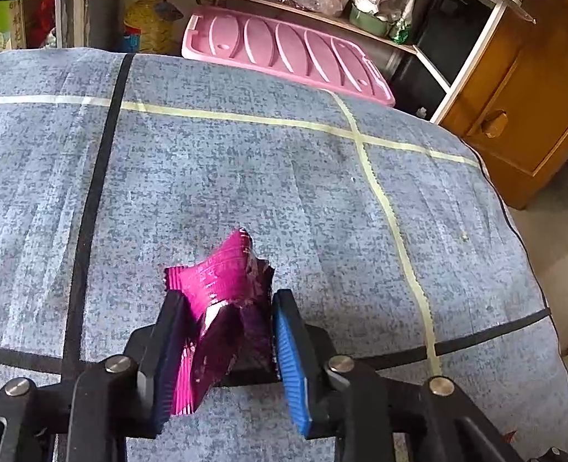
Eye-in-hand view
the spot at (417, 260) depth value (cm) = 20
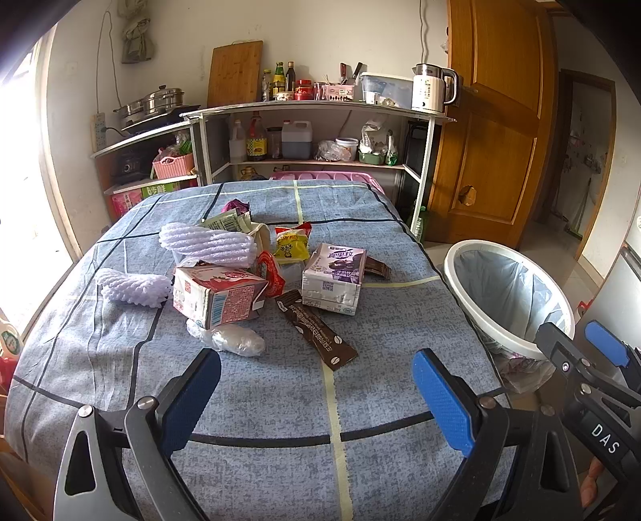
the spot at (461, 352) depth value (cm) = 20
